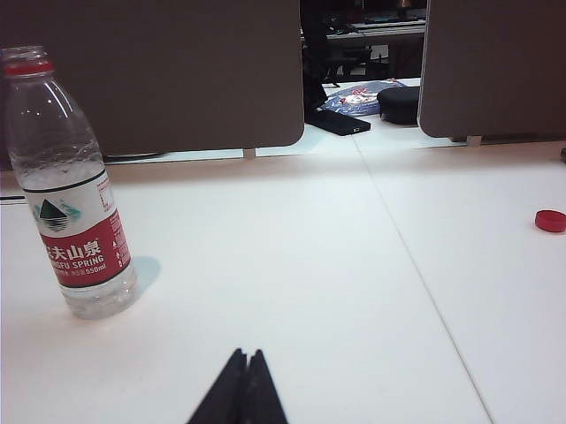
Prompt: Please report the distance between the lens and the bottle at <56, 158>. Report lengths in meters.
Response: About 0.299 m.

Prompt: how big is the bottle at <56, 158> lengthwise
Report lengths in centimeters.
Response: About 22.7 cm.

